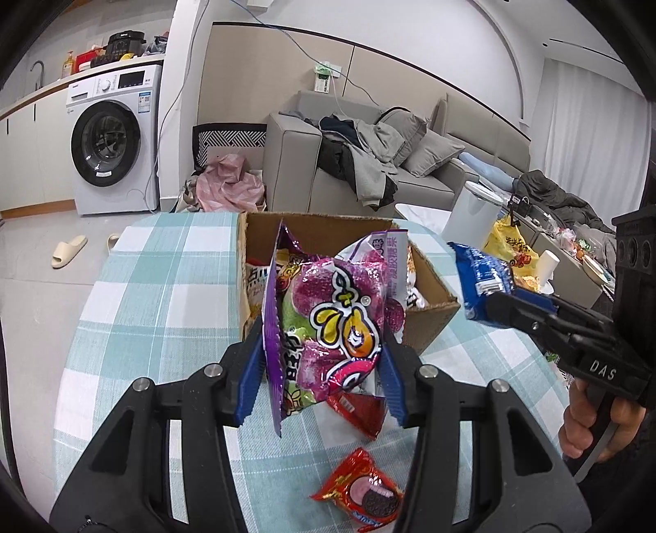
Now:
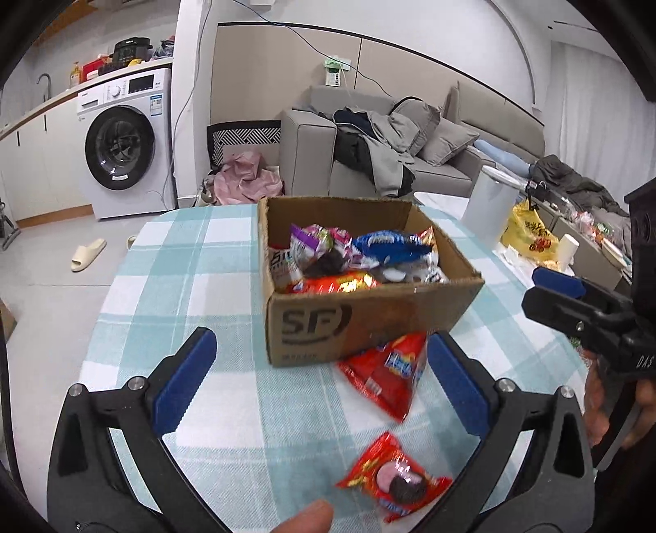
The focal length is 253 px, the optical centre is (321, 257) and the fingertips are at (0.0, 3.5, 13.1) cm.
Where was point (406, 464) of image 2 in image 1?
[378, 479]
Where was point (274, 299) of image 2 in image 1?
[250, 323]
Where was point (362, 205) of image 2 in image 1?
[342, 223]
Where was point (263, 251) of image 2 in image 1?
[240, 267]
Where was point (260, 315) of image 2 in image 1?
[237, 330]
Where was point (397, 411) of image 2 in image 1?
[370, 428]
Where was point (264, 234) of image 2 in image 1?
[242, 252]
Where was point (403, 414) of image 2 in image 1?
[375, 431]
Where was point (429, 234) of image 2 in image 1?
[407, 254]
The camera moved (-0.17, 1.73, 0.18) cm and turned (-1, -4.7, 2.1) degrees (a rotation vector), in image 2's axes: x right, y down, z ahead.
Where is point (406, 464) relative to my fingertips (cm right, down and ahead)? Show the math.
Same point in image 1: (378, 479)
Lens distortion: too large to triangulate
Depth by eye ≈ 16.1 cm
Right of the camera ≈ 7.7 cm
Down from the camera ≈ 18.7 cm
Offset = (right, down, depth) - fingertips = (7.7, 18.7, 16.1) - (0.0, 3.5, 13.1) = (7.7, 15.2, 3.0) cm
Between the fingers? no
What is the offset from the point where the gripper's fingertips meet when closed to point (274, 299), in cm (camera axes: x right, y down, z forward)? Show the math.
Same point in image 1: (250, 323)
Lens distortion: too large to triangulate
Depth by eye ≈ 19.3 cm
Right of the camera = (x - centre x) * depth / focal length = (274 - 321) * 19.3 / 253 = -3.6 cm
Down from the camera = (y - centre y) * depth / focal length = (299 - 257) * 19.3 / 253 = 3.2 cm
Offset = (right, down, depth) - fingertips = (-3.6, 3.2, 19.3) - (0.0, 3.5, 13.1) = (-3.6, -0.3, 6.2) cm
Between the fingers? no
